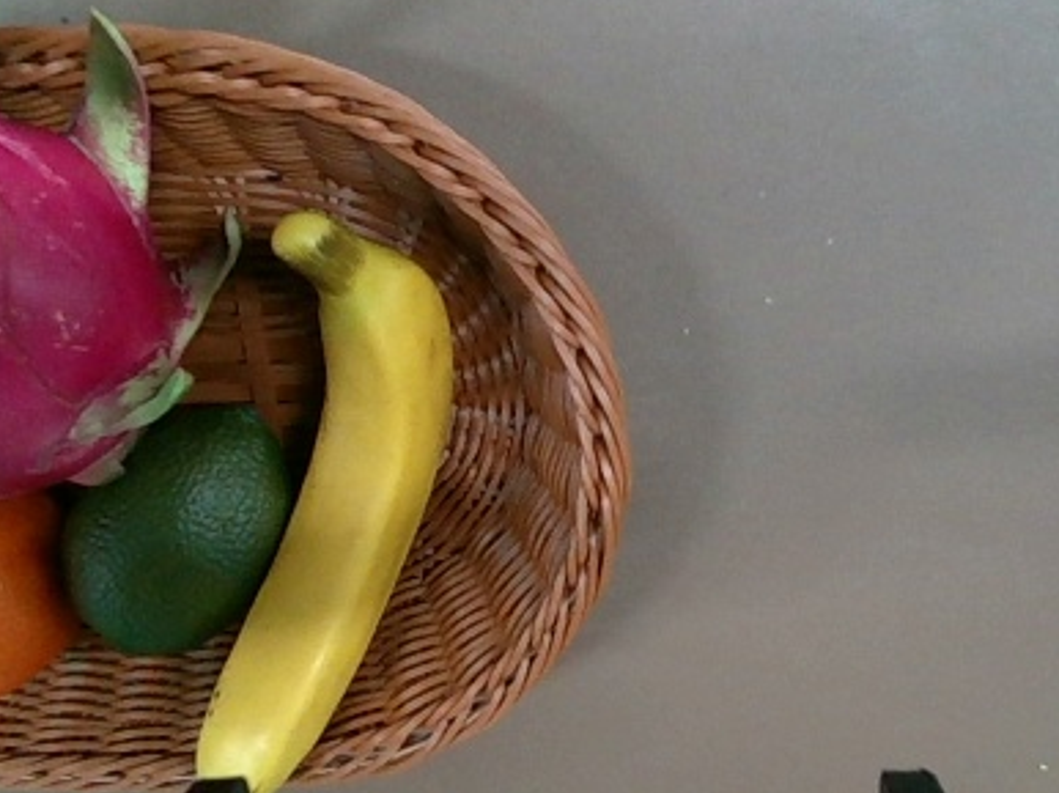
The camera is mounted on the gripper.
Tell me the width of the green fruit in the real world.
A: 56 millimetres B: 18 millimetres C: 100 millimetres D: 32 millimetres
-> A
